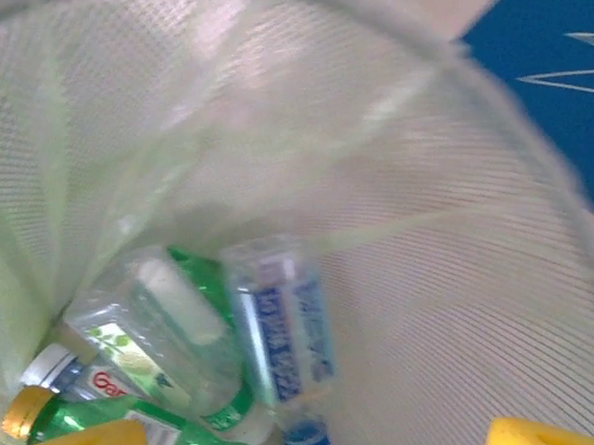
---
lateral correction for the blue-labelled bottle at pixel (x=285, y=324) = left
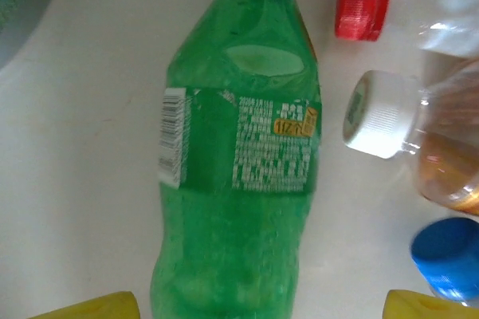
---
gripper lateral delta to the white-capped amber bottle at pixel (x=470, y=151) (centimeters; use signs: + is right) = 7.0
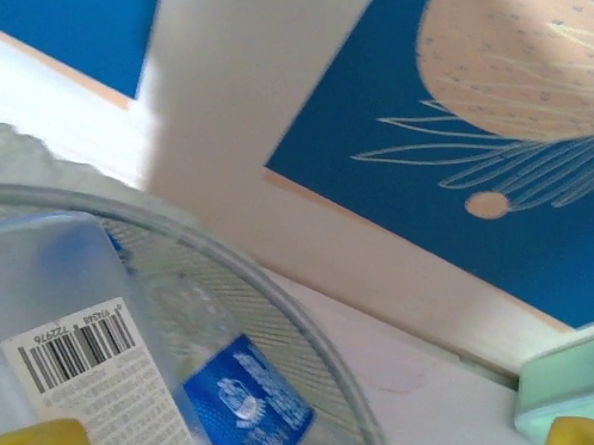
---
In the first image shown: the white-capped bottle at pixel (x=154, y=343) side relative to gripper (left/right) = left
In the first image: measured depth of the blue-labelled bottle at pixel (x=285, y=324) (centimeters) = 28.9
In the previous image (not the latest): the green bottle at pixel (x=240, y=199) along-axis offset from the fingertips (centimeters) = 1.7
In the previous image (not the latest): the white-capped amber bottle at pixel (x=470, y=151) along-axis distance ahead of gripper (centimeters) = 3.1
